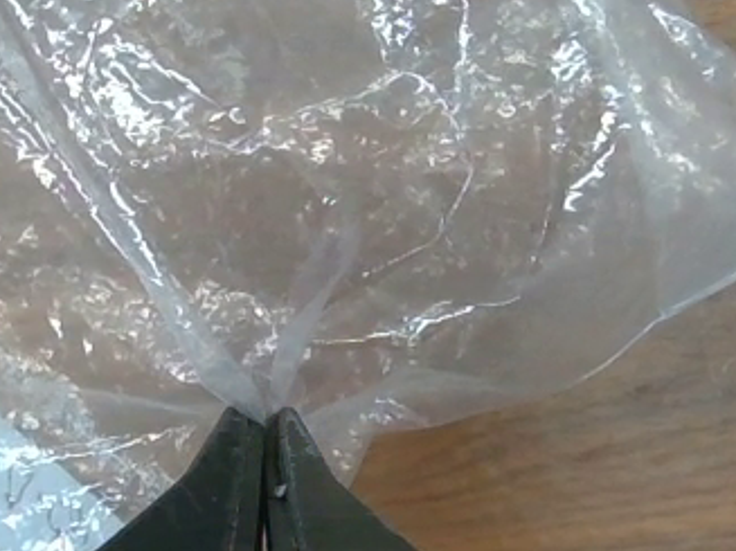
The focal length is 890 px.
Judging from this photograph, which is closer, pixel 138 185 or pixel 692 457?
pixel 138 185

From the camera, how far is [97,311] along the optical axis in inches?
7.79

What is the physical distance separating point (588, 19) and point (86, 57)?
108 millimetres

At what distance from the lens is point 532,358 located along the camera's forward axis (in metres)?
0.212

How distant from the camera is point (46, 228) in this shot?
0.197 metres

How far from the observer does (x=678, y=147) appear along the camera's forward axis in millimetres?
199

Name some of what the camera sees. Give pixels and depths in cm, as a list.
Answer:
- crinkled bag (97, 102): 19.3 cm

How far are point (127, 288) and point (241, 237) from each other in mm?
29

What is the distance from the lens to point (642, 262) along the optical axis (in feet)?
0.674

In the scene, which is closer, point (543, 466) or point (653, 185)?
point (653, 185)

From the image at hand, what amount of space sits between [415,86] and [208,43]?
0.150ft

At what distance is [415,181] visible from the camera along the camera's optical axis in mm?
196

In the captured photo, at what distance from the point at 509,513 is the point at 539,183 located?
83mm

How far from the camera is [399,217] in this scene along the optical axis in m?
0.197

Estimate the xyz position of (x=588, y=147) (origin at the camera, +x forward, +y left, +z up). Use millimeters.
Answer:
(196, -47, 27)

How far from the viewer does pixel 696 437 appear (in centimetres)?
21.7

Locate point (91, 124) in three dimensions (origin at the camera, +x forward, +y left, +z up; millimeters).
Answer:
(194, 62, 34)
